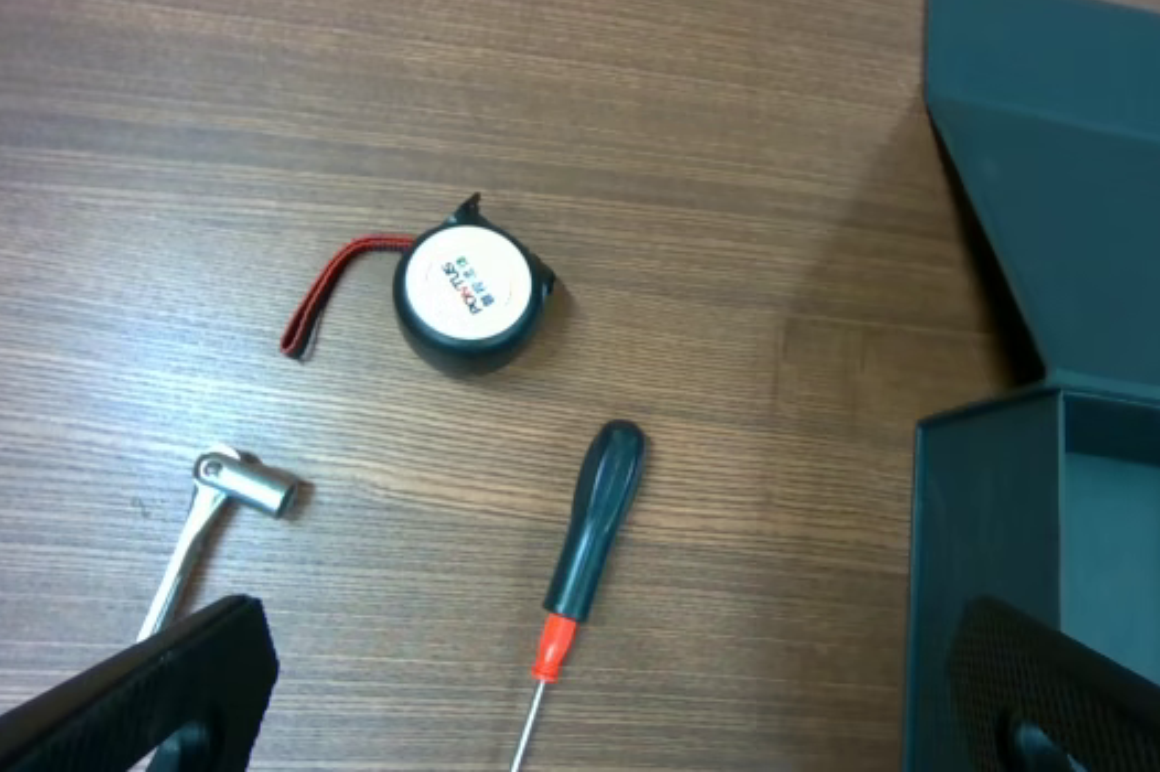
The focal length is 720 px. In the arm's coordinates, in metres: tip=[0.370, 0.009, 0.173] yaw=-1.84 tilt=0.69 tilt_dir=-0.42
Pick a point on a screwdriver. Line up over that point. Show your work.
Screwdriver: at (607, 481)
Spot straight below the gripper: (552, 573)
Offset right in the image ≈ 0.019 m
Offset up in the image ≈ 0.033 m
Image right, in the arm's axes = (cos(yaw), sin(yaw)) = (cos(-1.84), sin(-1.84)) = (-0.266, -0.964)
Image up, in the arm's axes = (-sin(yaw), cos(yaw)) = (0.964, -0.266)
Move = offset right * image right + offset up * image up = 0.019 * (-0.266, -0.964) + 0.033 * (0.964, -0.266) = (0.027, -0.027) m
Target = tip + move = (0.370, 0.009) + (0.027, -0.027) = (0.397, -0.018) m
Distance to move = sqrt(0.027^2 + (-0.027)^2) = 0.038 m
Lined up before the move (within 0.02 m)? 0.038 >= 0.02, so no
